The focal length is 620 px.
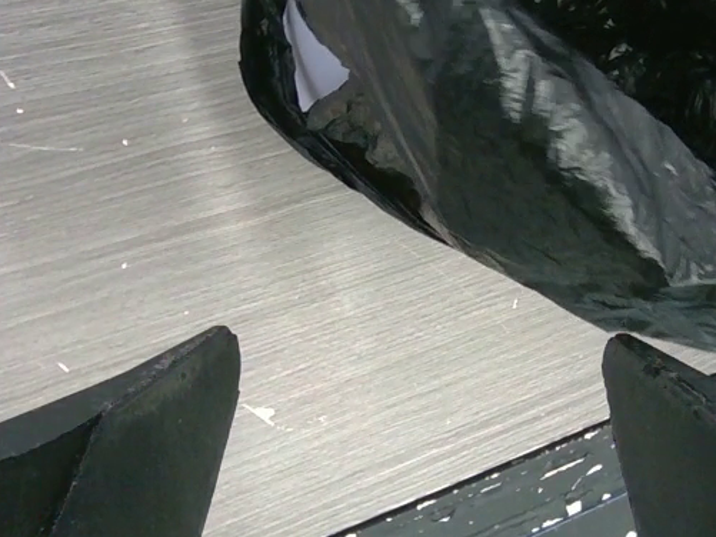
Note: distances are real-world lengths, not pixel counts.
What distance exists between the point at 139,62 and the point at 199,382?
0.306 metres

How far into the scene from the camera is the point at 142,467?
0.103 meters

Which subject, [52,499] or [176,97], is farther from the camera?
[176,97]

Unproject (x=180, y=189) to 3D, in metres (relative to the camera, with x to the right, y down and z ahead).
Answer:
(-0.107, -0.048, 0.391)

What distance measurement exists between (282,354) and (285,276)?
52 millimetres

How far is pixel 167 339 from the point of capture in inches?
15.73

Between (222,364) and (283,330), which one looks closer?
(222,364)

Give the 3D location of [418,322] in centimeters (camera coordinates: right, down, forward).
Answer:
(4.3, 3.8, 43.2)

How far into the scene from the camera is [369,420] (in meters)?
0.432

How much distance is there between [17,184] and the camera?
37.4 cm

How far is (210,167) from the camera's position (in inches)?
15.50

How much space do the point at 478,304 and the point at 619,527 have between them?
0.748 ft

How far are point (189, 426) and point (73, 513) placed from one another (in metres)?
0.038

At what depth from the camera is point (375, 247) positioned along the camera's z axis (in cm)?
42.0

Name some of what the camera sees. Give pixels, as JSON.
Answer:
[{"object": "bag", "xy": [626, 162]}]

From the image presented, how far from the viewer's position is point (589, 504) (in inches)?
18.79

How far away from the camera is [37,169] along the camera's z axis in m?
0.375

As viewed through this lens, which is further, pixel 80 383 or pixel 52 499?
pixel 80 383
